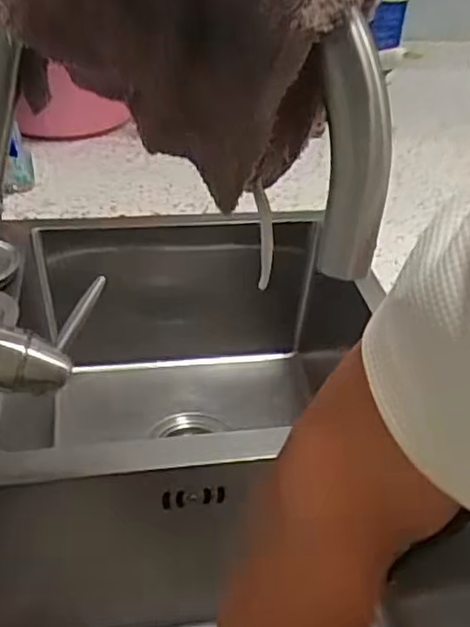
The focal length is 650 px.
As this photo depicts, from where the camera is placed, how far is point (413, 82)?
1194 millimetres

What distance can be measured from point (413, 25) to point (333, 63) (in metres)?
1.023

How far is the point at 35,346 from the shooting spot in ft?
1.404

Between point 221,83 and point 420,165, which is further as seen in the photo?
point 420,165

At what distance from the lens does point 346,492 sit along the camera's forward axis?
11.08 inches

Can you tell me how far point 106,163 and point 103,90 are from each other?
21.71 inches

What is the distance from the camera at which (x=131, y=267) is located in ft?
3.422

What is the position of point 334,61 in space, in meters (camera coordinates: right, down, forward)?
(0.035, -0.087, 0.229)

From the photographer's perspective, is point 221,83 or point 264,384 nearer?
point 221,83

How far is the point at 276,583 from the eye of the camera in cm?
29.7

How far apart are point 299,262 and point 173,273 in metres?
0.204

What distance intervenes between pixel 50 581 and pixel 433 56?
3.508 feet

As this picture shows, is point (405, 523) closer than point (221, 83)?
No

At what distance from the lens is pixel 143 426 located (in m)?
0.754

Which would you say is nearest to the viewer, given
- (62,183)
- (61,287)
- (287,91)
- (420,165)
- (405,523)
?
(287,91)

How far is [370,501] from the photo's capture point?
0.281 metres

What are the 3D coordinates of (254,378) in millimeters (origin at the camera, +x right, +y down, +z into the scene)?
(25, 83, 827)

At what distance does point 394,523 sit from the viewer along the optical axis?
0.282m

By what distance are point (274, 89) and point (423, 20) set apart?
3.362 ft

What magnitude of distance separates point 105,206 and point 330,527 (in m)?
0.554

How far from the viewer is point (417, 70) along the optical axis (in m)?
1.185

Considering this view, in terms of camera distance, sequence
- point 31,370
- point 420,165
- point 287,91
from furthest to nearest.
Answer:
point 420,165, point 31,370, point 287,91

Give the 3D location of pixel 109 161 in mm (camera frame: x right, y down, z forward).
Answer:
(-162, -195, 840)
